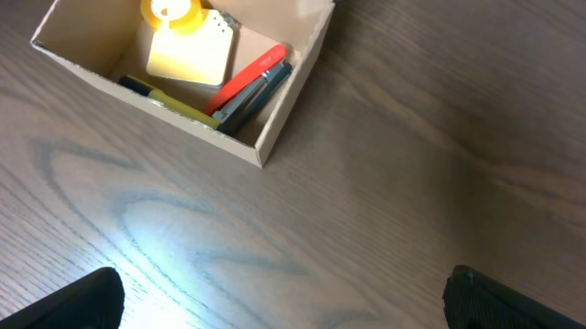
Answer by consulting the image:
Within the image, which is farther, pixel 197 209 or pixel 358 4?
pixel 358 4

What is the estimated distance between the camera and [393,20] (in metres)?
0.371

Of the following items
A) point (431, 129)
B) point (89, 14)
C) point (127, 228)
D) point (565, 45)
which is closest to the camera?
point (89, 14)

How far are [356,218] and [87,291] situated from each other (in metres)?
0.285

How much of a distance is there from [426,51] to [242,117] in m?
0.213

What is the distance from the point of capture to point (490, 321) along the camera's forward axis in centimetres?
7.5

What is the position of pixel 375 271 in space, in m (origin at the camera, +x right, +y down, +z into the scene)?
(0.081, 0.107, 0.332)

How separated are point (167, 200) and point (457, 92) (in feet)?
1.064

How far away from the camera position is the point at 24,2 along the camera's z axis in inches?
13.59

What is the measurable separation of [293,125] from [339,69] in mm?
80

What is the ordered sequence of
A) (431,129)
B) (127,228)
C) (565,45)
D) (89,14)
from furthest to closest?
(565,45), (431,129), (127,228), (89,14)

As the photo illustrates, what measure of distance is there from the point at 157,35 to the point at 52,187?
186 mm

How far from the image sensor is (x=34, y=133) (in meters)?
0.327

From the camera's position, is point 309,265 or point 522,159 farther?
point 522,159

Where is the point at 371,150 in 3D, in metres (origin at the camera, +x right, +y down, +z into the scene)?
(0.080, -0.014, 0.349)

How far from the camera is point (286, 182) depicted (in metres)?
0.338

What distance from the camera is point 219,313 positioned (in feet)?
1.037

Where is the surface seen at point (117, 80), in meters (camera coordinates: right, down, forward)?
(-0.181, -0.087, 0.338)

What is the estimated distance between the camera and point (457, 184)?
0.350m

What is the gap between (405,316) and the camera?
0.328 metres

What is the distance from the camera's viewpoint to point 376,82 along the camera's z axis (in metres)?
0.360

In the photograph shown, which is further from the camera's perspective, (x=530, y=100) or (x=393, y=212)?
(x=530, y=100)

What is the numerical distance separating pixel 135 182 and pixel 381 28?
306 millimetres
